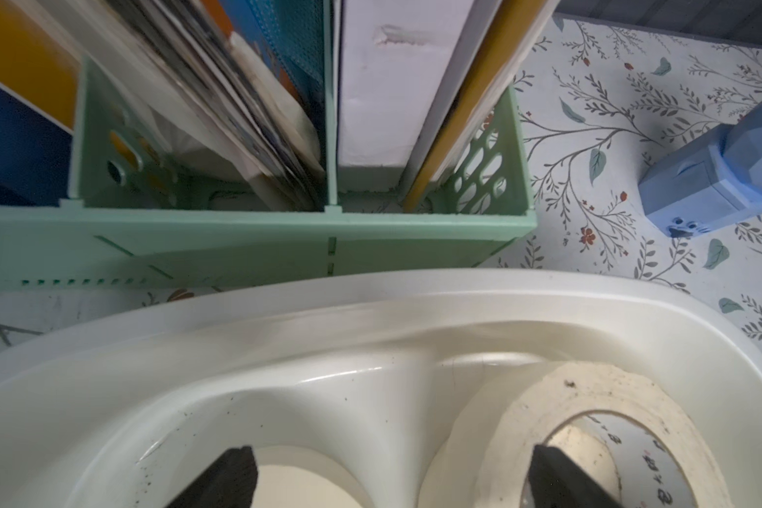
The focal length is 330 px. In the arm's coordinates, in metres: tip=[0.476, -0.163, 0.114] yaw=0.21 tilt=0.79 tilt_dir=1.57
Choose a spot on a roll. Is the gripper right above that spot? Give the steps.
Roll: pixel (308, 493)
Spot straight below the gripper: (354, 425)
Offset right in the picture: about -0.023 m
Offset up in the picture: about -0.021 m
Picture right, in the arm's axes = (cos(yaw), sin(yaw)) = (cos(0.21), sin(0.21)) = (0.978, 0.208)
Picture up, in the arm's axes = (-sin(yaw), cos(yaw)) = (-0.208, 0.978)
Move = offset right * picture right + offset up * picture up = -0.023 * (0.978, 0.208) + (-0.021) * (-0.208, 0.978) = (-0.018, -0.025) m
New position = tip + move = (0.476, -0.163) + (-0.018, -0.025) = (0.458, -0.188) m
Length of the move = sqrt((-0.018)^2 + (-0.025)^2) = 0.031 m
Lined up (within 0.02 m)? 0.031 >= 0.02, so no
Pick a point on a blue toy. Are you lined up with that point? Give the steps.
Blue toy: pixel (759, 162)
Spot straight below the gripper: (354, 425)
Offset right in the picture: about 0.230 m
Offset up in the picture: about 0.137 m
Picture right, in the arm's axes = (cos(yaw), sin(yaw)) = (cos(0.21), sin(0.21)) = (0.978, 0.208)
Picture up, in the arm's axes = (-sin(yaw), cos(yaw)) = (-0.208, 0.978)
Move = offset right * picture right + offset up * picture up = 0.230 * (0.978, 0.208) + 0.137 * (-0.208, 0.978) = (0.196, 0.182) m
New position = tip + move = (0.476, -0.163) + (0.196, 0.182) = (0.672, 0.019) m
Length of the move = sqrt(0.196^2 + 0.182^2) = 0.267 m
Lined up (within 0.02 m)? 0.267 >= 0.02, so no
